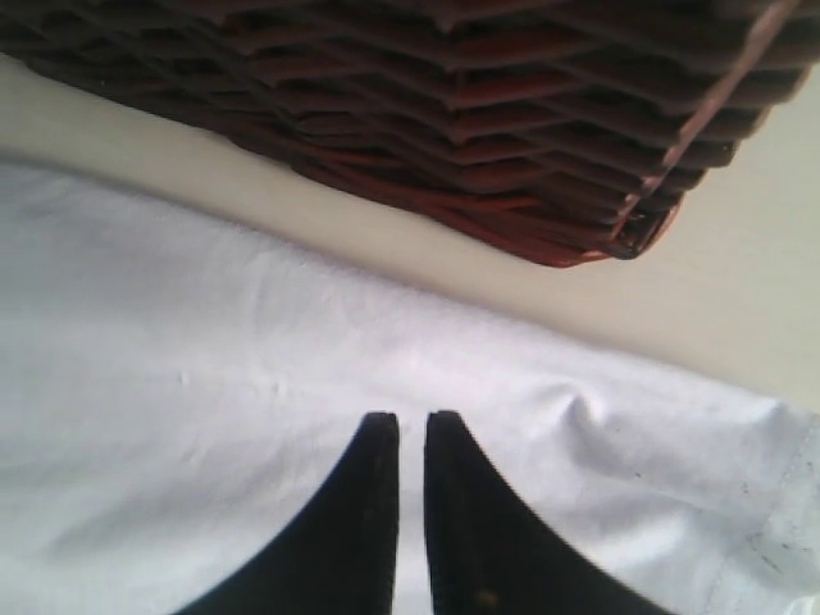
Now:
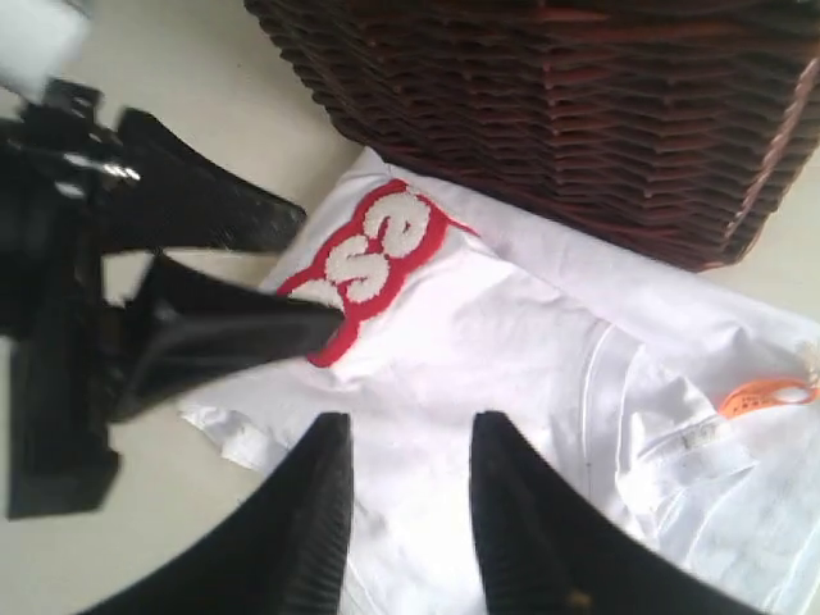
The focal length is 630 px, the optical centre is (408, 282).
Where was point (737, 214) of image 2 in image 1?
[646, 181]
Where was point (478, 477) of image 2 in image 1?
on the gripper
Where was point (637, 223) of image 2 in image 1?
[458, 188]
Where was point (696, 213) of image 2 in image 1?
[563, 174]
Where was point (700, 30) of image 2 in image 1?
out of view
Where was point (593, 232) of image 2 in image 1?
[390, 200]
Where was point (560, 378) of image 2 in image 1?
hidden
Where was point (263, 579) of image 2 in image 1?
on the gripper
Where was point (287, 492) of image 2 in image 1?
on the gripper
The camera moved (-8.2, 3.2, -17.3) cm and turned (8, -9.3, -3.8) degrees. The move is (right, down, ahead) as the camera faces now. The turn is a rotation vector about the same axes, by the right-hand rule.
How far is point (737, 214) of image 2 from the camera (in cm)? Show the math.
In image 1: (646, 181)
Lens distortion: small
Corrected for the turn = (646, 181) rotated by (-8, 9.3, 3.8) degrees = (772, 286)
Shift in y = 286 - 214 = 72 px
Pixels from centre = 286 - 282 = 4 px
Depth = (focal length * move down - pixels from centre * move ahead) / shift = (630 * 3.2 - 4 * (-17.3)) / 72 = (2016 - (-69.2)) / 72 = 2085.2 / 72 = 29.0 cm
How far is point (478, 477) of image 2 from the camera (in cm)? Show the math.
In image 1: it moves with the camera, so can't triangulate
Estimated depth: about 10.7 cm
